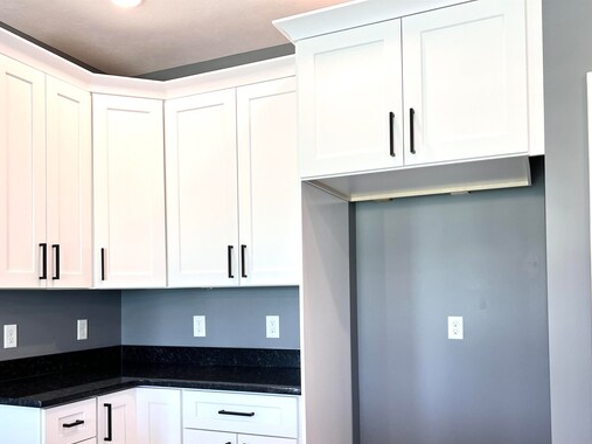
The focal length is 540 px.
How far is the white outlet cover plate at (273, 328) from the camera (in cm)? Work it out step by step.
Opposite edges: (272, 315), (272, 338)
Actual span ≈ 12.9 cm
Span in pixels = 338 - 315 = 23 px
Depth = focal length · actual span / span in pixels = 540 · 12.9 / 23 = 302.9 cm
